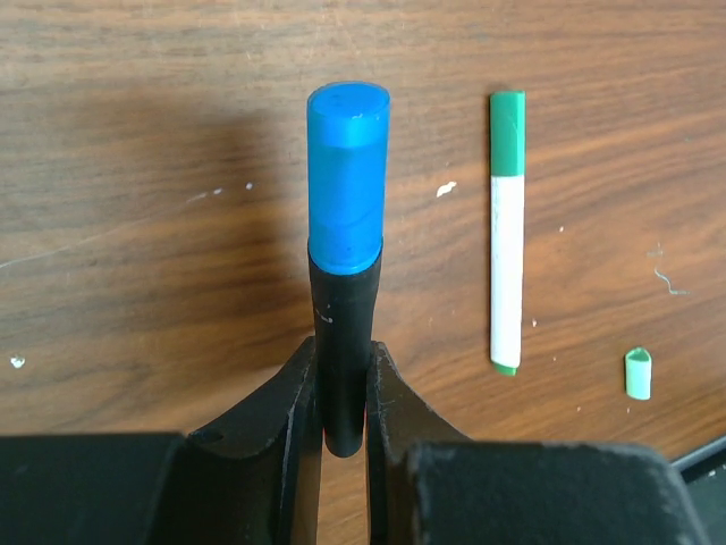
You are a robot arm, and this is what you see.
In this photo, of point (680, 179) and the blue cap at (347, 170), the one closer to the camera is the blue cap at (347, 170).
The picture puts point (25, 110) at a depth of 112 mm.
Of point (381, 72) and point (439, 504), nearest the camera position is point (439, 504).
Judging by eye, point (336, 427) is 127 mm from the camera.
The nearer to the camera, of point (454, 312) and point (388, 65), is point (388, 65).
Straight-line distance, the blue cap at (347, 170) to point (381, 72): 81 mm.
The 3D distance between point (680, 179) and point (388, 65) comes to 172 mm.
